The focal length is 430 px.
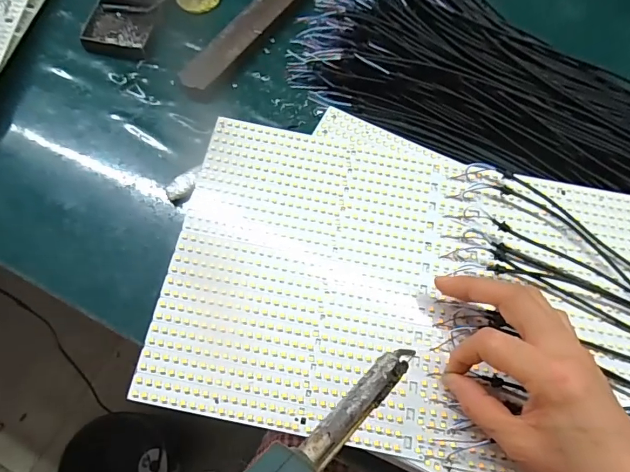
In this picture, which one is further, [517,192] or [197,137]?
[197,137]

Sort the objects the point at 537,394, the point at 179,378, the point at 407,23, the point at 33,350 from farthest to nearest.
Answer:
the point at 33,350 > the point at 407,23 > the point at 179,378 > the point at 537,394

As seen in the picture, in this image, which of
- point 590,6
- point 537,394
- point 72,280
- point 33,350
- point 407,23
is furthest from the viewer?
point 590,6

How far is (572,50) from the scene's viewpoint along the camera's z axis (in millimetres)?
1217

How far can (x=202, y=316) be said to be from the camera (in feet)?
1.008

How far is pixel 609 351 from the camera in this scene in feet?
1.031

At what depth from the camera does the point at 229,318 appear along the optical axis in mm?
309

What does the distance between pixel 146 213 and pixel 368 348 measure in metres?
0.225

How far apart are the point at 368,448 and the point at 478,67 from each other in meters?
0.345

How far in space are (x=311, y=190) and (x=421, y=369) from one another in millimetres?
161

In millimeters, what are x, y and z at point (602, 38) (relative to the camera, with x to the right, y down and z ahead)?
(741, -506, 1177)

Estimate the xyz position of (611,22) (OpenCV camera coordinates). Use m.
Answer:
(0.745, -0.534, 1.150)

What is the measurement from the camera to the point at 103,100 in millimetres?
432

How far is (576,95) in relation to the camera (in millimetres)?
399

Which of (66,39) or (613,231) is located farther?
(66,39)

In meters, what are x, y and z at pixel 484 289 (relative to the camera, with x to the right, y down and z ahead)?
(0.108, 0.035, 0.278)

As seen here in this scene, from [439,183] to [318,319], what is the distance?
0.503 ft

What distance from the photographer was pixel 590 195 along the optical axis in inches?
14.56

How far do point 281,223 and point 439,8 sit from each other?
0.829 feet

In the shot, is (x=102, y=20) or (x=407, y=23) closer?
(x=407, y=23)

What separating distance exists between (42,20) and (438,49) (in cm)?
41.3

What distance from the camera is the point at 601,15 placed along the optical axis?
3.791 ft

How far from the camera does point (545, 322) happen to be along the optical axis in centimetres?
25.6
